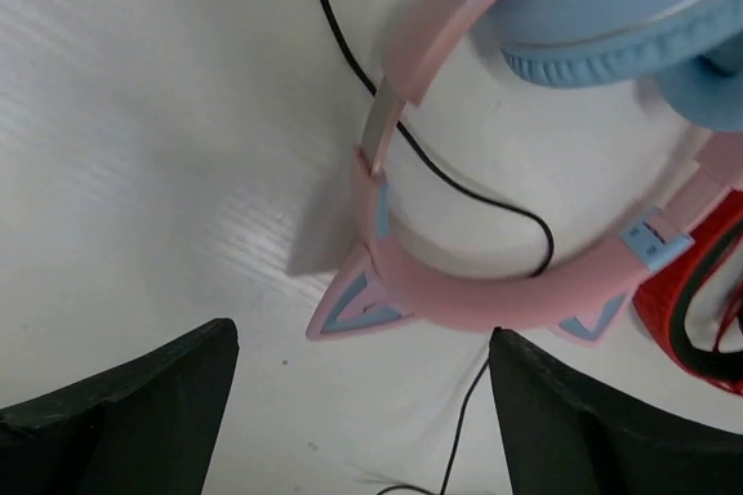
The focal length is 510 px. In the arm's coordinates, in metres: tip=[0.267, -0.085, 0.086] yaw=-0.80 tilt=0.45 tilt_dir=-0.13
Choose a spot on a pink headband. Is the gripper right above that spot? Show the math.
Pink headband: at (484, 288)
Spot straight below the gripper: (302, 219)
Gap right in the picture ≈ 0.084 m
Gap up in the picture ≈ -0.048 m
Picture right, in the arm's axes = (cos(yaw), sin(yaw)) = (cos(-0.80), sin(-0.80)) = (0.697, -0.717)
Picture up, in the arm's axes = (-sin(yaw), cos(yaw)) = (0.717, 0.697)
Move = gap right × picture right + gap up × picture up = 0.084 × (0.697, -0.717) + (-0.048) × (0.717, 0.697) = (0.024, -0.094) m
New position = tip + move = (0.267, -0.085) + (0.024, -0.094) = (0.291, -0.179) m
Length of the move = √(0.024² + (-0.094)²) = 0.097 m
Lined up (within 0.02 m)? 0.097 ≥ 0.02, so no
